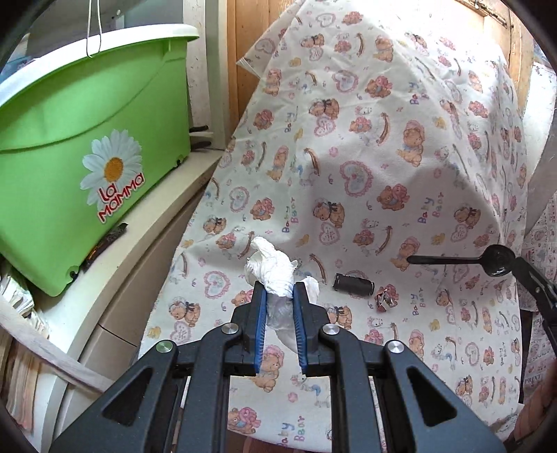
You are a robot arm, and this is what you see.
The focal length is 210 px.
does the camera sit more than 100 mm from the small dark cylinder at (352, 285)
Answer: yes
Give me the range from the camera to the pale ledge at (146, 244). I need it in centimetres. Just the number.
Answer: 26.9
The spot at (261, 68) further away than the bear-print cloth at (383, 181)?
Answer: yes
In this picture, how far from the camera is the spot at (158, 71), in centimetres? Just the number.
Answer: 21.0
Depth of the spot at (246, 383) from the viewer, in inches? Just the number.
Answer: 6.5
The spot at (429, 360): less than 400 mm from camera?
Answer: yes
